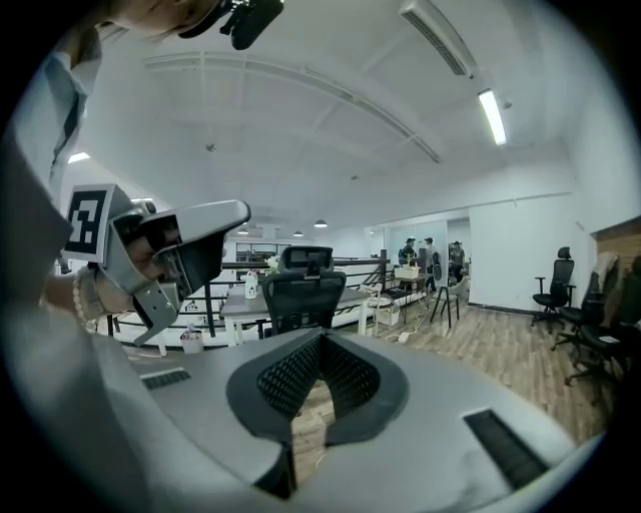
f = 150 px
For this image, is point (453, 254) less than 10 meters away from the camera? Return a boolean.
True
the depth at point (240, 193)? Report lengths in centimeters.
477.6
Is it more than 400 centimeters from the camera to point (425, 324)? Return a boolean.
False
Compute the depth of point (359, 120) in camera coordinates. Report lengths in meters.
2.133
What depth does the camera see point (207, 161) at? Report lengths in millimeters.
2921
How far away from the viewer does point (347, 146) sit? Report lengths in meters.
2.896
